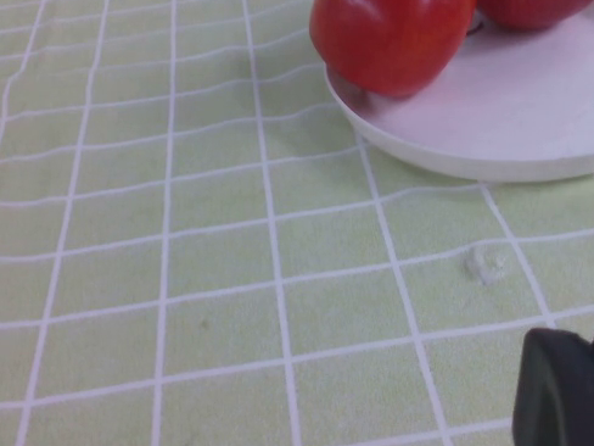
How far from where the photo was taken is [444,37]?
1.140 feet

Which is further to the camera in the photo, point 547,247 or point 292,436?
point 547,247

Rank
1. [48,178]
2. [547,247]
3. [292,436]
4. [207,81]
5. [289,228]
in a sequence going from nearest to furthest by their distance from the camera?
[292,436] → [547,247] → [289,228] → [48,178] → [207,81]

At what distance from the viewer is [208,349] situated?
0.931ft

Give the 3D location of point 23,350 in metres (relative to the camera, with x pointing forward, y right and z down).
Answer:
(0.296, -0.109, 0.051)

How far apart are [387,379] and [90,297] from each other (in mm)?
132

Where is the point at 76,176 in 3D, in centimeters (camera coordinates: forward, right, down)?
(38.1, -11.3, -2.4)

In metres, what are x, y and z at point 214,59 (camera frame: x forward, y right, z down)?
(0.455, -0.050, -0.100)

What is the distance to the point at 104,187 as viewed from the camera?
371 mm

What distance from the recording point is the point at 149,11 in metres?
0.518

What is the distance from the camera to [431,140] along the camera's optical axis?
1.181 ft

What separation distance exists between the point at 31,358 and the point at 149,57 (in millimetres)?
235

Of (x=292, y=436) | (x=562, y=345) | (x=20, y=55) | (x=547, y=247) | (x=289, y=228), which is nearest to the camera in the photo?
(x=562, y=345)

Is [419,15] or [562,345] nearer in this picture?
[562,345]

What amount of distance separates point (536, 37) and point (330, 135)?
0.445 feet

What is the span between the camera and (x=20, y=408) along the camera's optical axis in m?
0.274

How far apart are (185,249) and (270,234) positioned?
3.8 cm

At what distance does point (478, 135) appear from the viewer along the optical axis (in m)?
0.357

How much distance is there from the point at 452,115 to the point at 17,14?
0.343 meters

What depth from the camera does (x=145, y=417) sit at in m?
0.264

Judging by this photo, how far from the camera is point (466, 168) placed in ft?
1.078

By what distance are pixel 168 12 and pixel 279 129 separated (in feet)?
0.575

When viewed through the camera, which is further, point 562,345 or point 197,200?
point 197,200
